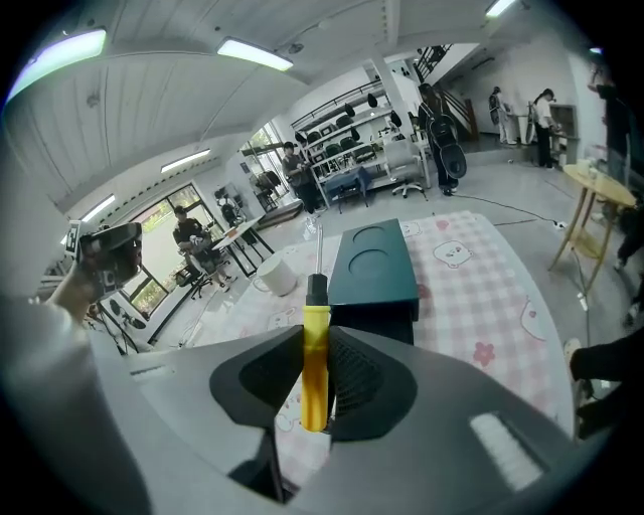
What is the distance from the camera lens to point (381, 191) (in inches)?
106.54

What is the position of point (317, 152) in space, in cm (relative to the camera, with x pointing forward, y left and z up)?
(277.1, 0.8, 207.5)

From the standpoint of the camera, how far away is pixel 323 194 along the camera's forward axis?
3182 millimetres

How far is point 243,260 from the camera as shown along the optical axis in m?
3.360

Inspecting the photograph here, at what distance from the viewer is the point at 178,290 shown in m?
3.396

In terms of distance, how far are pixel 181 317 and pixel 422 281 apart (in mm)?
4527

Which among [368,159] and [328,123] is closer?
[328,123]

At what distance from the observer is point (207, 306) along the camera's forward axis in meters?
2.578

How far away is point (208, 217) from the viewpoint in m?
4.374

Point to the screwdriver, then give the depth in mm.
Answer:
(316, 346), 97 mm

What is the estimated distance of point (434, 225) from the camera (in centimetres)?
36.1

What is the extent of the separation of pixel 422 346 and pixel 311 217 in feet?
10.745

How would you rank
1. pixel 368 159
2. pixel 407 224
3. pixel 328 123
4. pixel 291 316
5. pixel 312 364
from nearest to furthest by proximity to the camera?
pixel 312 364, pixel 291 316, pixel 407 224, pixel 328 123, pixel 368 159

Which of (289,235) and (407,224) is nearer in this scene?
(407,224)

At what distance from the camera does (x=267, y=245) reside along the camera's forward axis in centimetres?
248.9

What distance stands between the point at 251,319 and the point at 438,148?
248.4 cm

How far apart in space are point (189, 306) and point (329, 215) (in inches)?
155.48

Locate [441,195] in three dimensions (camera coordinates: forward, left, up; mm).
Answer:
(1744, -1757, 833)
